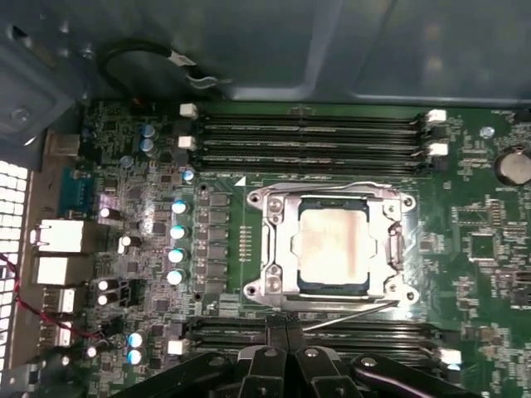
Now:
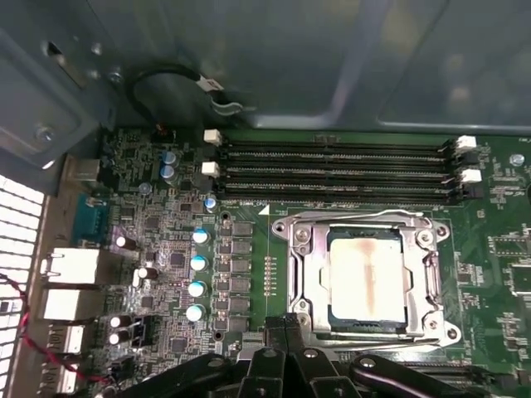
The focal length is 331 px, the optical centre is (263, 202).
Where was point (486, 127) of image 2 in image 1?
[459, 99]
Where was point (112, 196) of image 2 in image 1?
[96, 169]
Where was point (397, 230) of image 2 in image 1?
[365, 201]
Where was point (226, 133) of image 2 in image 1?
[203, 106]
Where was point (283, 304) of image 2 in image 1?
[257, 269]
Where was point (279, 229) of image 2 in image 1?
[254, 199]
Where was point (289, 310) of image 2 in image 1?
[262, 275]
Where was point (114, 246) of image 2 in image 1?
[100, 217]
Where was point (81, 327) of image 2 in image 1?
[73, 290]
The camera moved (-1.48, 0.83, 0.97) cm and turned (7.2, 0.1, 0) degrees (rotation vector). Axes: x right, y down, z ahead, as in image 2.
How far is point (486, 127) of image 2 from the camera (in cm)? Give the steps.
Match in image 1: (459, 99)
Lens distortion: small
Without the rotation = (459, 99) rotated by (-7.2, -0.1, 0) degrees = (452, 143)
Parallax in x = 452 - 486 = -34 px
Pixels from centre = 452 - 263 = 189 px
Depth = (focal length * move right - pixels from centre * move ahead) / parallax = (331 * (-1.48) - 189 * 0.97) / (-34) = (-489.88 - 183.33) / (-34) = -673.21 / (-34) = 19.8 cm
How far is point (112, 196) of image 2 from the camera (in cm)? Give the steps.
Match in image 1: (96, 169)
Lens distortion: small
Without the rotation = (96, 169) rotated by (-7.2, -0.1, 0) degrees = (96, 211)
Parallax in x = 96 - 112 = -16 px
Pixels from centre = 96 - 263 = -167 px
Depth = (focal length * move right - pixels from centre * move ahead) / parallax = (331 * (-1.48) - (-167) * 0.97) / (-16) = (-489.88 - (-161.99)) / (-16) = -327.89 / (-16) = 20.5 cm
